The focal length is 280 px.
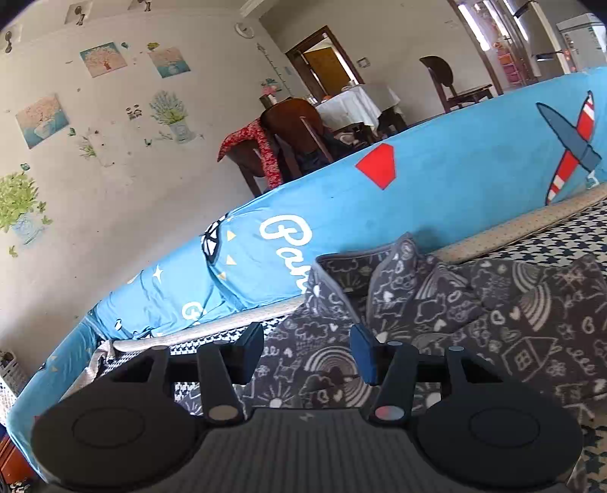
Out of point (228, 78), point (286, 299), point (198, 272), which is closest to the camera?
point (286, 299)

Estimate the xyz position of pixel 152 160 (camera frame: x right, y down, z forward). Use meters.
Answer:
(-0.960, -0.642, 1.505)

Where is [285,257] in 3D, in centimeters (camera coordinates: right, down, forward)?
(-3.2, -0.9, 45.0)

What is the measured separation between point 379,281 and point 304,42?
4438 mm

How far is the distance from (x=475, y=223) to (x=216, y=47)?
9.101 feet

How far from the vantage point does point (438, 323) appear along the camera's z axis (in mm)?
257

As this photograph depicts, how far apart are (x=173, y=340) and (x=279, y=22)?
455.7 centimetres

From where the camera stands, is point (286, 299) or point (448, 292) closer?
point (448, 292)

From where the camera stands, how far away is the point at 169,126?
161.0cm

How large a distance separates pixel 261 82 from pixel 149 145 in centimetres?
146.7

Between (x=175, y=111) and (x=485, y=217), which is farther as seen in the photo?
(x=175, y=111)

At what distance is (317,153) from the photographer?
1455mm

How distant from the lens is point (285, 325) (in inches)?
13.53

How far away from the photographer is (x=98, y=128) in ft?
4.02

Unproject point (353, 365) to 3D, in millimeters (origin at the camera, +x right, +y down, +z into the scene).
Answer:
(50, 106, 277)

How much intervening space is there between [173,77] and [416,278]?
7.439 feet

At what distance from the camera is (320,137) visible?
4.514 ft

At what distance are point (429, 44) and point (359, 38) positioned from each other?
38.26 inches

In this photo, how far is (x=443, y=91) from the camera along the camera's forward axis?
1.79 meters

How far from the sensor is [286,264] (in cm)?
45.3

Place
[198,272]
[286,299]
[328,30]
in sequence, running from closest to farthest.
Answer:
[286,299]
[198,272]
[328,30]

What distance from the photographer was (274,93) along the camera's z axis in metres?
2.40

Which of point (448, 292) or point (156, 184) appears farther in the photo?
point (156, 184)
